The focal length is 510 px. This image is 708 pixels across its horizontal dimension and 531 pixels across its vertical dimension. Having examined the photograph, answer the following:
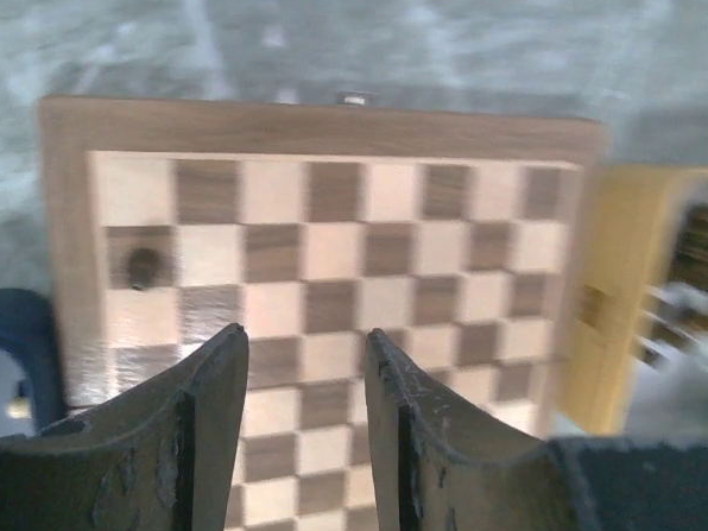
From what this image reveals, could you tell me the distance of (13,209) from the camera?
9.07 inches

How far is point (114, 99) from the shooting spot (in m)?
0.211

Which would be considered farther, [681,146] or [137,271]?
[681,146]

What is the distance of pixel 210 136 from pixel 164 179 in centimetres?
2.9

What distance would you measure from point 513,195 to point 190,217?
172 millimetres

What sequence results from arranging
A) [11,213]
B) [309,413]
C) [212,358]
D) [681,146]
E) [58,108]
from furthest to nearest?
1. [681,146]
2. [309,413]
3. [11,213]
4. [58,108]
5. [212,358]

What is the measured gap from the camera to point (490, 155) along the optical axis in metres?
0.275

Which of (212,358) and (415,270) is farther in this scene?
(415,270)

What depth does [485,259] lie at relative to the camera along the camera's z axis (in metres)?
0.292

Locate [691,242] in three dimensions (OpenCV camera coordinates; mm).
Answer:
(233, -15, 364)

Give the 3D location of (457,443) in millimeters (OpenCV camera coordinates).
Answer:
(14, 24, 70)

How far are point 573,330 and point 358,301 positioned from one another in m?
0.146

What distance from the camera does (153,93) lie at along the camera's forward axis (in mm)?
237

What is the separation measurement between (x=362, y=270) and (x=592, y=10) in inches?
7.88

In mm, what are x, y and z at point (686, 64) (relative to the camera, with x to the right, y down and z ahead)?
(207, -125, 331)

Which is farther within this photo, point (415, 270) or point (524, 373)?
point (524, 373)

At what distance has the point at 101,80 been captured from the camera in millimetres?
228

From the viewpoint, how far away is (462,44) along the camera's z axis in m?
0.280

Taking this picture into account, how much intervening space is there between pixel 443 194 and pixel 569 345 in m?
0.136

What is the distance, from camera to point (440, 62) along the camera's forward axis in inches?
10.97

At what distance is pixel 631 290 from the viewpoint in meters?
0.306

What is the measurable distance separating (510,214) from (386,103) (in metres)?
0.091

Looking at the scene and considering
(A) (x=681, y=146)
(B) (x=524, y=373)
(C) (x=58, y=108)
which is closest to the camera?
(C) (x=58, y=108)
